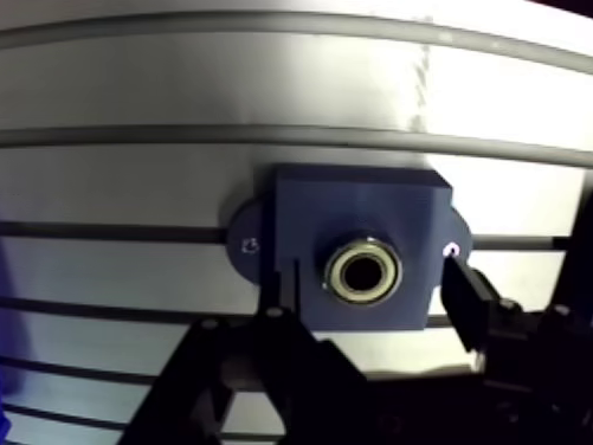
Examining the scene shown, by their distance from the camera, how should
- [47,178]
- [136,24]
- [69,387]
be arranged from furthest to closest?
[69,387], [47,178], [136,24]

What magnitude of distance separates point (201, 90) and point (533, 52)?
0.515 ft

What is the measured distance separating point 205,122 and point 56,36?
0.280ft

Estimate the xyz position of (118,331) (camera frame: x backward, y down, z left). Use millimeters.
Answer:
(-239, 62, 101)

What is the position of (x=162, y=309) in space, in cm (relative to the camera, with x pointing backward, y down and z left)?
(-23.4, 4.7, 7.2)

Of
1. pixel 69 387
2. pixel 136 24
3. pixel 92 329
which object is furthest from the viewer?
pixel 69 387

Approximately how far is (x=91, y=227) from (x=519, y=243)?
229 millimetres

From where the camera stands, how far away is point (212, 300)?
231 mm

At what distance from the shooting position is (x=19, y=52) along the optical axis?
0.569 feet

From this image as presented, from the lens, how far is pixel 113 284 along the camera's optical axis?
0.741ft

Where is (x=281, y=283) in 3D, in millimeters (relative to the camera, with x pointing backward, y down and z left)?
(-154, 21, 5)

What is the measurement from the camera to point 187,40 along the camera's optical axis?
177mm

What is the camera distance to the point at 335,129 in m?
0.200

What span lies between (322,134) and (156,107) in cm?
7.5

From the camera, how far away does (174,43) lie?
0.177 meters

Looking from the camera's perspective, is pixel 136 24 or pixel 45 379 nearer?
pixel 136 24

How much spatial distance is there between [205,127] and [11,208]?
0.379 ft

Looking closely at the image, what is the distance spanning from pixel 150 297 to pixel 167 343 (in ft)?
0.105

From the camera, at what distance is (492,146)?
0.206m

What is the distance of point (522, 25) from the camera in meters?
0.176

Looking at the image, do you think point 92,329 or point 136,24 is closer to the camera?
point 136,24

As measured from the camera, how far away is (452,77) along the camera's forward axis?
0.612 ft

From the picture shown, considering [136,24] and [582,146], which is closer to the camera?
[136,24]
